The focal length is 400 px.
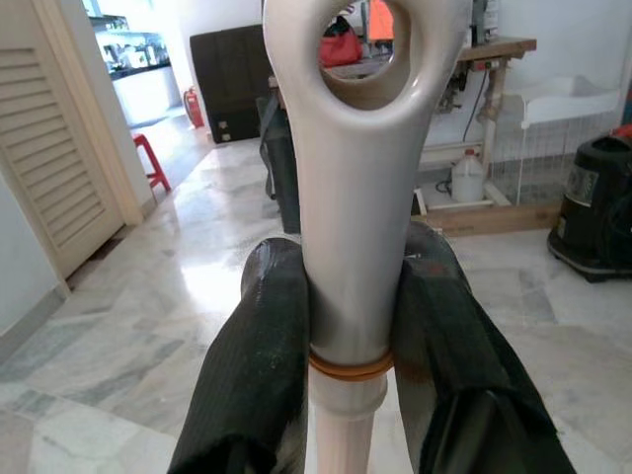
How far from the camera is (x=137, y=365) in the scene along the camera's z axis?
1.211 metres

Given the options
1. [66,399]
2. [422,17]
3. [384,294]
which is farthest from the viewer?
[66,399]

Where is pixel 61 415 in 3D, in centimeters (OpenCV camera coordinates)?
(-69.7, 48.8, 108.4)

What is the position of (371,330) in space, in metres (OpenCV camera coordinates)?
(0.011, 0.020, 0.086)

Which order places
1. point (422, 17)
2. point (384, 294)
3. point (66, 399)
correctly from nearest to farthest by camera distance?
point (422, 17) → point (384, 294) → point (66, 399)

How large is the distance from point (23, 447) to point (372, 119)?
1336 millimetres

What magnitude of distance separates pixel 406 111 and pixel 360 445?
11.0 centimetres

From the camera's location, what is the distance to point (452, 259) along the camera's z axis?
0.295 feet

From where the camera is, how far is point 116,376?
118.2 cm

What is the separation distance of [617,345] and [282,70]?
1.273m

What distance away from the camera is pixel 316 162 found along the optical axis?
0.067 m

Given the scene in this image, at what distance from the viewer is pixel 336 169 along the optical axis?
0.066 metres

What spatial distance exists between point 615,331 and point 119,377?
1.386 meters

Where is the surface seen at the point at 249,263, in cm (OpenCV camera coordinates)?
(-1.7, 0.7, 9.7)

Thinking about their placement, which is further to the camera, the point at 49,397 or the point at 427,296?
the point at 49,397

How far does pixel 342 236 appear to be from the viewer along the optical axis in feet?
0.236

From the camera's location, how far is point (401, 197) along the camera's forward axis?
0.070 metres

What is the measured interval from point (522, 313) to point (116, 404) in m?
1.174

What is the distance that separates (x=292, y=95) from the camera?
0.062 meters

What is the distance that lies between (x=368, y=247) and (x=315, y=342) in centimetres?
3.0

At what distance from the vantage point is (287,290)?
2.94 inches

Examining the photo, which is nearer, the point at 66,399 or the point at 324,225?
the point at 324,225

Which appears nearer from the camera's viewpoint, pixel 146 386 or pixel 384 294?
pixel 384 294
